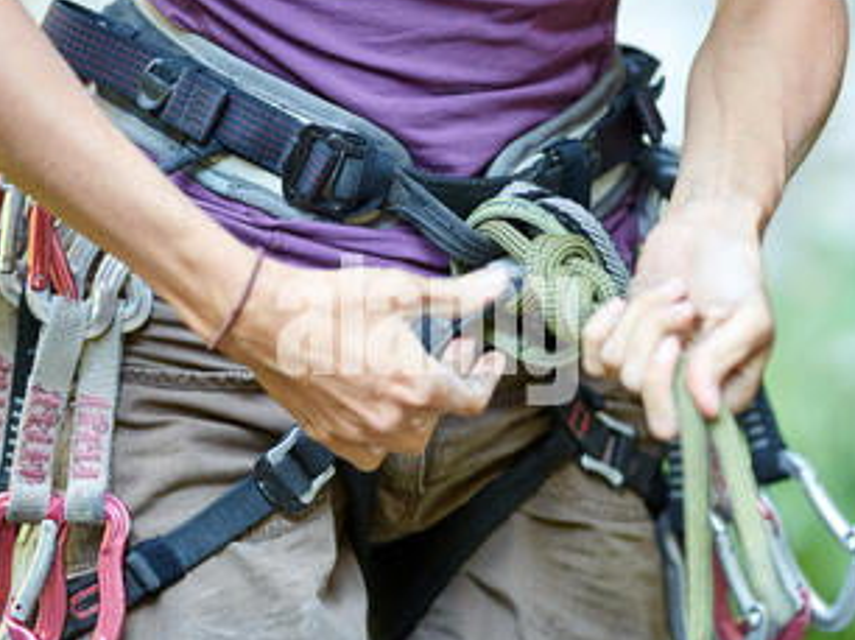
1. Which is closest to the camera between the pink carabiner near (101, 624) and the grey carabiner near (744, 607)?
the pink carabiner
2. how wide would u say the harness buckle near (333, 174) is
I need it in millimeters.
approximately 41 millimeters
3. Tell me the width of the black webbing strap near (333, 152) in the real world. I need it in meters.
approximately 0.042 meters
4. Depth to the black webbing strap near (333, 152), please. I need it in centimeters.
approximately 117.3 centimeters
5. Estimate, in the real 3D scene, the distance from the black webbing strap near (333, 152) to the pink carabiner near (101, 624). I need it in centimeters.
approximately 25.9 centimeters
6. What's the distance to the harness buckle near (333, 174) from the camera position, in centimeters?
approximately 117.5 centimeters
